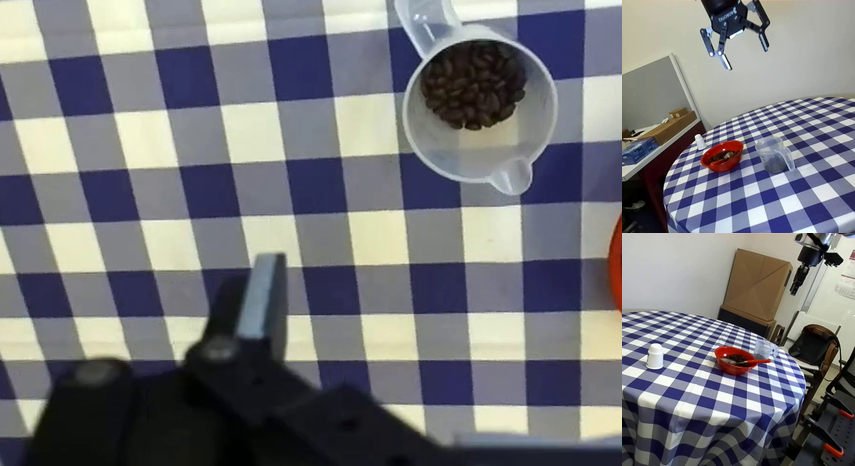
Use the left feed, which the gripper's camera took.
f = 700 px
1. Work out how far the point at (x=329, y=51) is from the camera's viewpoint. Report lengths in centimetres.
~46.8 centimetres
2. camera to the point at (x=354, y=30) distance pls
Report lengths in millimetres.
~458 millimetres
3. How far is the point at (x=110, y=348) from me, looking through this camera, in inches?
~24.4 inches
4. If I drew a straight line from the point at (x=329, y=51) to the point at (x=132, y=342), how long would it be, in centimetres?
~30.7 centimetres
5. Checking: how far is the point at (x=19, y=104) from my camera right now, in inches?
~21.0 inches
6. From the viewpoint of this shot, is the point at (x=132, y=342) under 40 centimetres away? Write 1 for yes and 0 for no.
0
